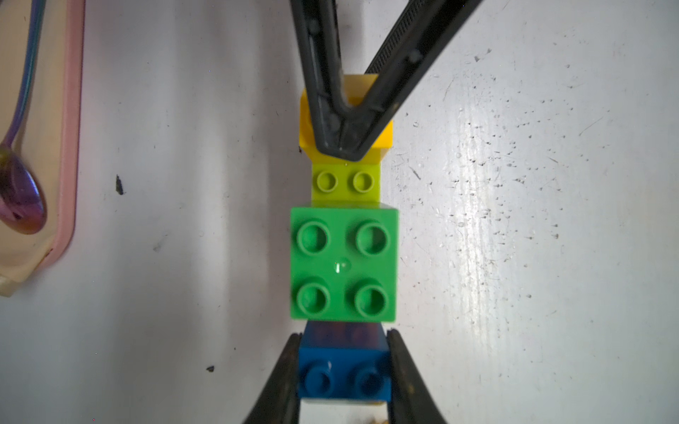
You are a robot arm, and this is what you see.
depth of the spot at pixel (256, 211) approximately 0.169 m
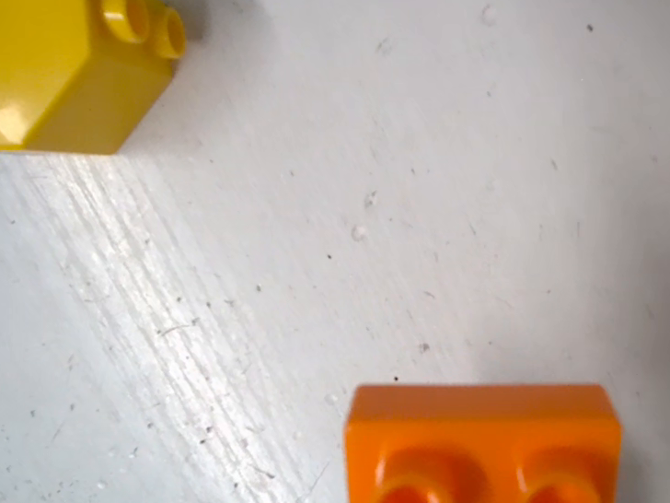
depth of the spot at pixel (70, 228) approximately 0.171 m
